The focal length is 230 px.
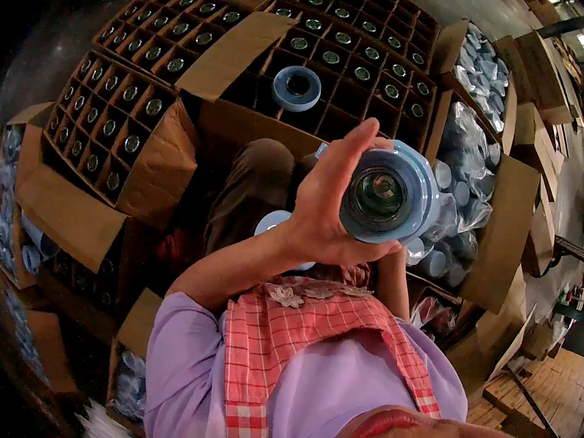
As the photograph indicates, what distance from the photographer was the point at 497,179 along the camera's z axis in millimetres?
637

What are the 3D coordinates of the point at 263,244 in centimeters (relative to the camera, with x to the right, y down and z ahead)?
(-3.0, 2.7, 23.8)

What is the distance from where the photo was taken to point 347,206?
0.646 feet

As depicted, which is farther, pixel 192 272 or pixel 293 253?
pixel 192 272

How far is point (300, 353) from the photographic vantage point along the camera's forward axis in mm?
188

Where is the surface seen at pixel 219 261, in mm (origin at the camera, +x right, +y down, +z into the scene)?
(-85, 49, 251)

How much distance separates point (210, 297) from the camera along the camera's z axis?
24.6 centimetres

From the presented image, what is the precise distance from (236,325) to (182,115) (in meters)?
0.56

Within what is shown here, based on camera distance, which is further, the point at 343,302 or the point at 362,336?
the point at 343,302

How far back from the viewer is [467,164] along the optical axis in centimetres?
59.4

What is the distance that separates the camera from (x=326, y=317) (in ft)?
0.77

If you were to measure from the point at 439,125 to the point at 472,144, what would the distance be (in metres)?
0.16

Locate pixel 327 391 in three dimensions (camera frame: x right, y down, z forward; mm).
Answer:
(29, 155, 158)

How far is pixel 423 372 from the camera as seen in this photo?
0.18 metres

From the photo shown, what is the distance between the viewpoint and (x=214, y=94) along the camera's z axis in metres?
0.46

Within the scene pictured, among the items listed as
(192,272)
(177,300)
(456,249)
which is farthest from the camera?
(456,249)

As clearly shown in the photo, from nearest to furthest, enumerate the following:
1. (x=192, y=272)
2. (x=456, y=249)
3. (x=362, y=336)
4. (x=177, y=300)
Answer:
1. (x=362, y=336)
2. (x=177, y=300)
3. (x=192, y=272)
4. (x=456, y=249)

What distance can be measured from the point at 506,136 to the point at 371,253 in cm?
108.3

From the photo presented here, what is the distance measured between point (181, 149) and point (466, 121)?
93.7cm

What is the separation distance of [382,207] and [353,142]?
7.5cm

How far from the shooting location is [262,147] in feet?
1.14

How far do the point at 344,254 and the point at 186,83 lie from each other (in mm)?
596
